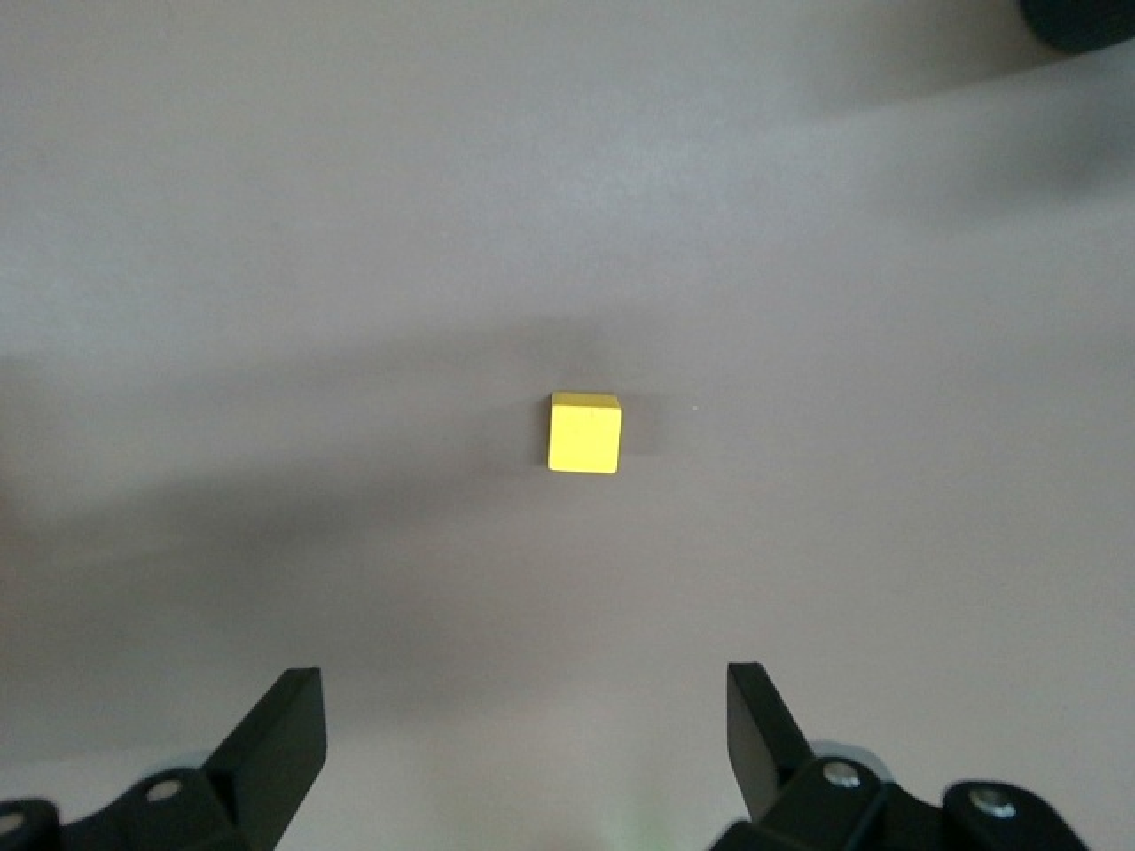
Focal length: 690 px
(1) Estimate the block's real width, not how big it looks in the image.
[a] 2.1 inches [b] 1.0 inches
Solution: a
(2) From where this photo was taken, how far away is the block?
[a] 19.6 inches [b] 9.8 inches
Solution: a
